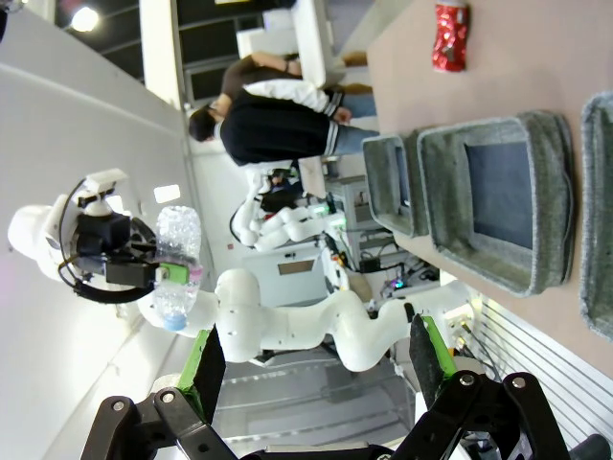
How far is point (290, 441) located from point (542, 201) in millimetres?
3614

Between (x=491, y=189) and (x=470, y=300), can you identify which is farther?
(x=470, y=300)

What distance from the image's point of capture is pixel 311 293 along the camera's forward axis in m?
5.857

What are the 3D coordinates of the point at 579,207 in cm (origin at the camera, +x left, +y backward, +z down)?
(-33.1, -32.9, -3.7)

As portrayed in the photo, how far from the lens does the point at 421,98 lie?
27.11 inches

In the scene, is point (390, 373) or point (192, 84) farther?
point (192, 84)

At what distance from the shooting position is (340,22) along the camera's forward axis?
11.119 ft

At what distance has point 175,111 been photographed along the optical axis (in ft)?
16.892

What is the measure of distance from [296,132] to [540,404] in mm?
1562

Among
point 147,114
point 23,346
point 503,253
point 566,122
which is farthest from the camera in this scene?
point 147,114

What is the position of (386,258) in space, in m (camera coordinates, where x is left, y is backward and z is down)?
(-0.588, -2.482, 0.142)

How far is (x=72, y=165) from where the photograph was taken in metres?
2.185

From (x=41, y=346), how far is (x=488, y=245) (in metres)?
2.106

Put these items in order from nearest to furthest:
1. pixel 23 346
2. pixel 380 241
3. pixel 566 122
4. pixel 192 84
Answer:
pixel 566 122 < pixel 23 346 < pixel 380 241 < pixel 192 84

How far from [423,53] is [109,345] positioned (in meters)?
2.600

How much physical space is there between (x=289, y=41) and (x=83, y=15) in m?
2.989

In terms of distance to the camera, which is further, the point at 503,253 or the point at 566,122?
the point at 503,253

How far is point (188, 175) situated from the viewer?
5.374 m

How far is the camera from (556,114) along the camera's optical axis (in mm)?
332

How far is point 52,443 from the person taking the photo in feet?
4.259

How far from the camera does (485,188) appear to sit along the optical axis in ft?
1.740

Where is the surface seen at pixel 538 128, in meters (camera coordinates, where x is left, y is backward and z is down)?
(-0.263, -0.320, -0.123)

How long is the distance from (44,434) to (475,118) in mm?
2206
